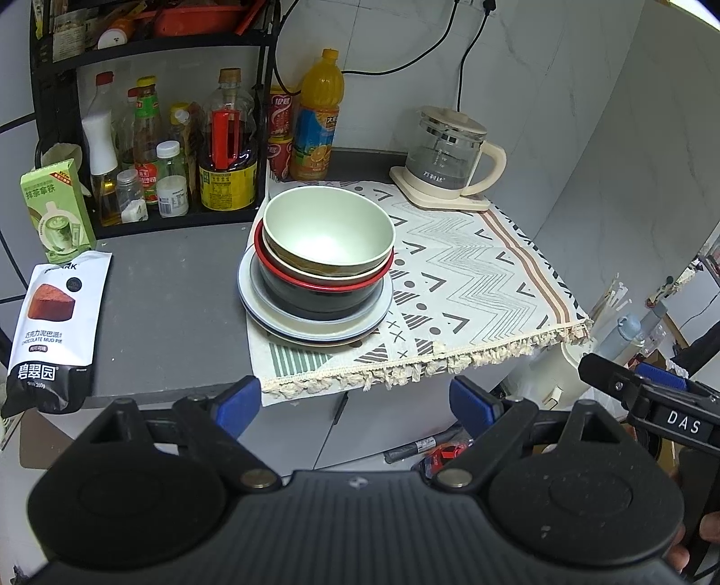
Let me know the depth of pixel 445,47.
Roughly 23.1 inches.
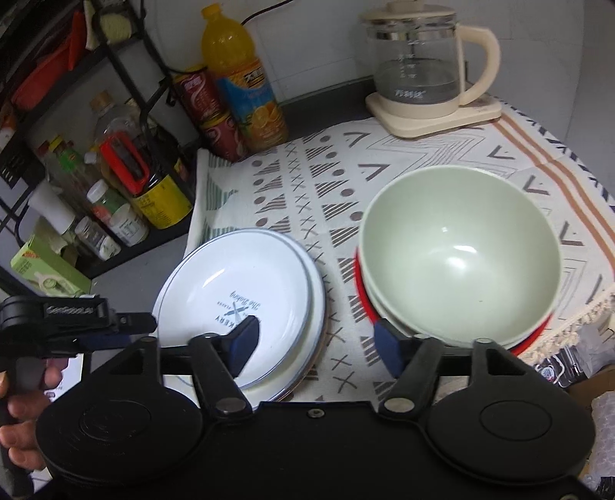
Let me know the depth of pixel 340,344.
Roughly 10.4 inches.
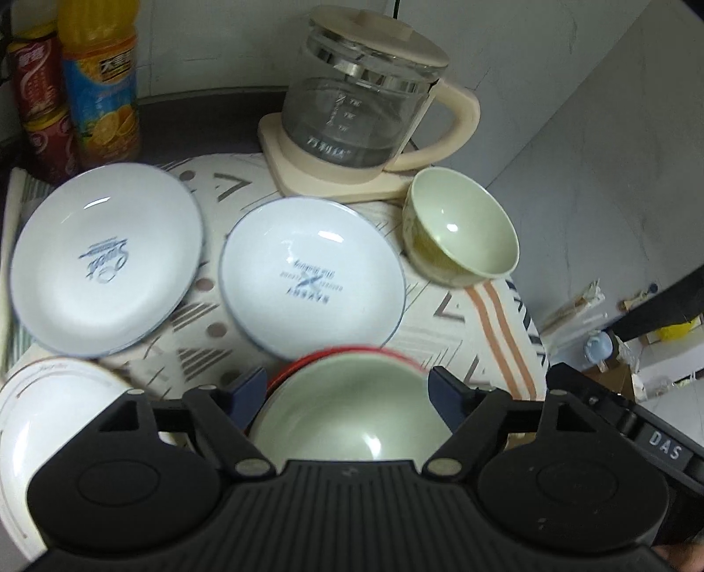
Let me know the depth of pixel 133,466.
Roughly 2.0 inches.
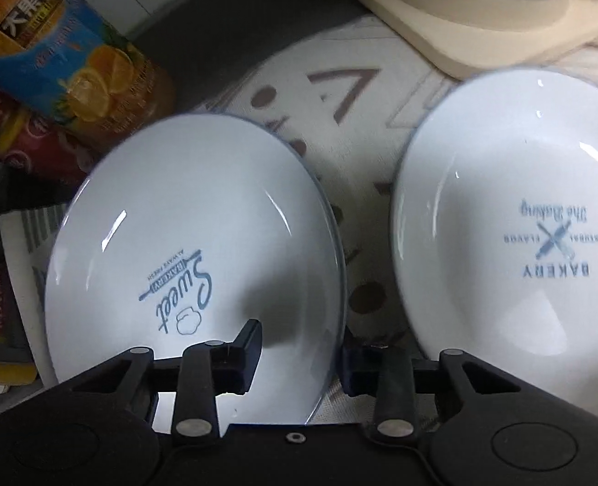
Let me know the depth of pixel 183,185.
Roughly 7.6 inches.
